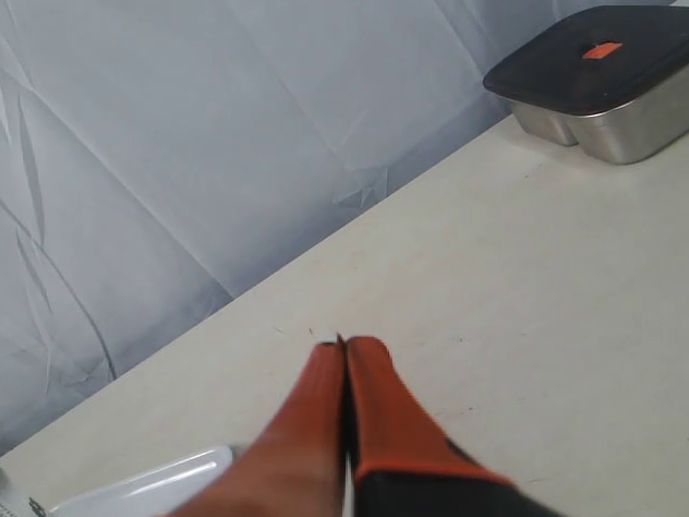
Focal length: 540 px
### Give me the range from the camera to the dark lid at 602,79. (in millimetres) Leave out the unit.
484

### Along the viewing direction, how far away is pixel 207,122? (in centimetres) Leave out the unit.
69.4

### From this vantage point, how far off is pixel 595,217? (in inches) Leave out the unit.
17.9

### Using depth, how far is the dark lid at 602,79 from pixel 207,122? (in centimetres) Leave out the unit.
46.2

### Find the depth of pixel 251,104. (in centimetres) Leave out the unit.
69.0

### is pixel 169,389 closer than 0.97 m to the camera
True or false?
True

